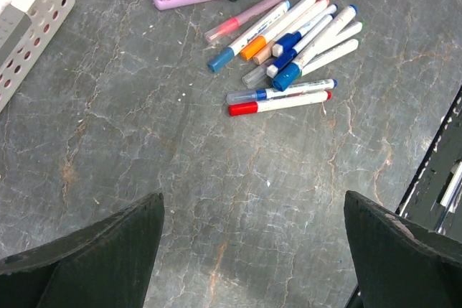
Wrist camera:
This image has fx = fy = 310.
**Horizontally speaking, is the blue cap at pixel [223, 58] right of the tool tip? True or false?**
False.

**From the wrist camera view, how far is the red cap at pixel [246, 108] from the fingertips? Round it. Spell it out.**
Twenty centimetres.

**How far must the end effector move forward until its tips are level with the blue cap at pixel [223, 58]? Round it. Spell it out.**
Twenty-one centimetres.

**please estimate depth for the orange cap at pixel [255, 46]
Round it. Spell it out.**
Thirty-four centimetres.

**Would the tool's pointing direction hit within 3 centimetres of the orange cap at pixel [255, 46]? True or false?**
False.

